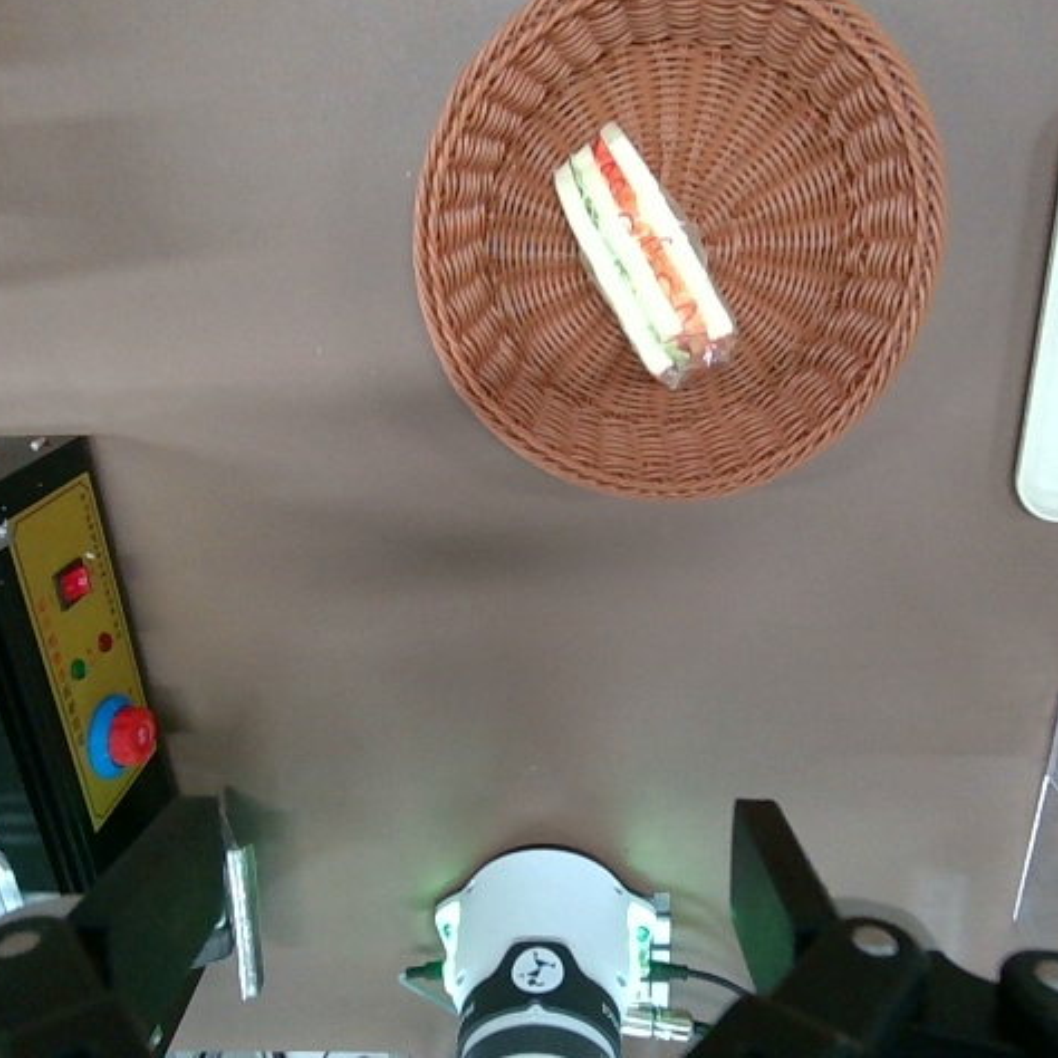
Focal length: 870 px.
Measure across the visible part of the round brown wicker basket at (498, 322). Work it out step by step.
Actual span: about 29.1 cm
Edge pixels: (414, 242), (943, 242)
Apparent span = 943 - 414 = 529 px
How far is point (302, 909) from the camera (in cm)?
75.9
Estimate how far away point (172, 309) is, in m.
0.556
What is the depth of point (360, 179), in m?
0.522
